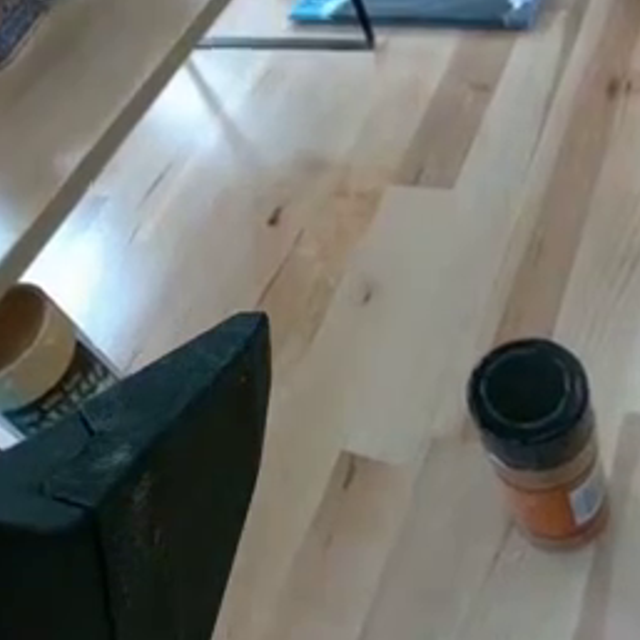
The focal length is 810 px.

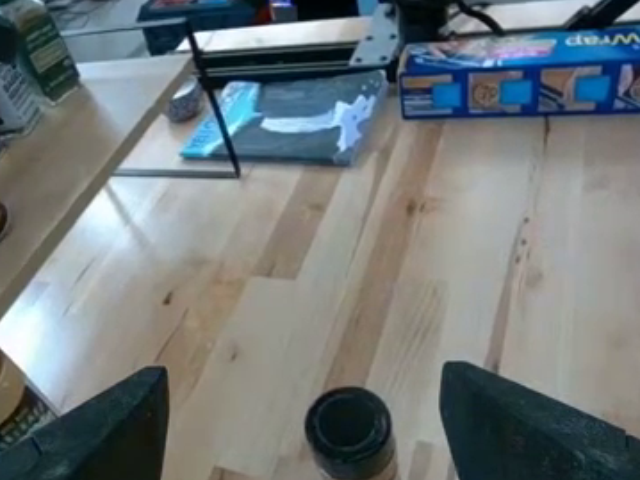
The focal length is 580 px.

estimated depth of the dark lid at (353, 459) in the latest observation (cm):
28
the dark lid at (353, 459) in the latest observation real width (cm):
4
